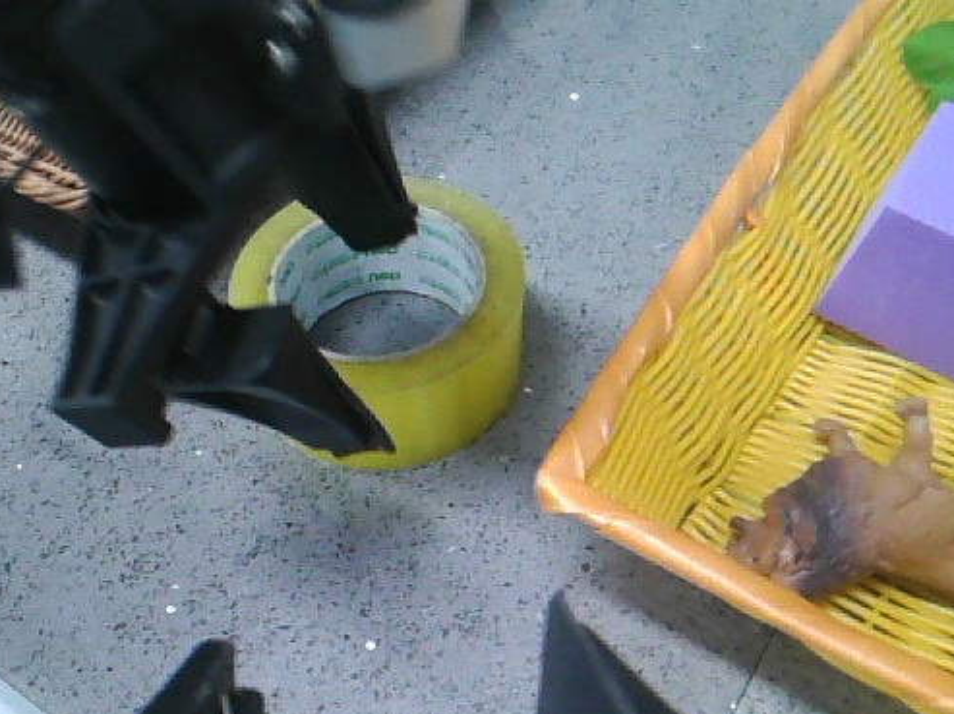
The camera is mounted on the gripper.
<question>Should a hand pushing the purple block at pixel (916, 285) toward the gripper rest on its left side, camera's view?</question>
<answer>No.</answer>
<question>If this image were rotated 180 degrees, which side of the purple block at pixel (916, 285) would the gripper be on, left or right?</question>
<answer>Right.</answer>
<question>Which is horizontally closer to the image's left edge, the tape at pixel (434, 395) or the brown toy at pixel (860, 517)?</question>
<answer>The tape.</answer>
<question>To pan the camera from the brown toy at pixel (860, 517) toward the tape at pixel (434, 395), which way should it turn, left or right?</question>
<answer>Left.</answer>
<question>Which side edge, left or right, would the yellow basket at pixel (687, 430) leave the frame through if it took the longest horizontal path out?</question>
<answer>Left.</answer>
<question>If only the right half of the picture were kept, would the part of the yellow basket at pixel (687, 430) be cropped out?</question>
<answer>No.</answer>
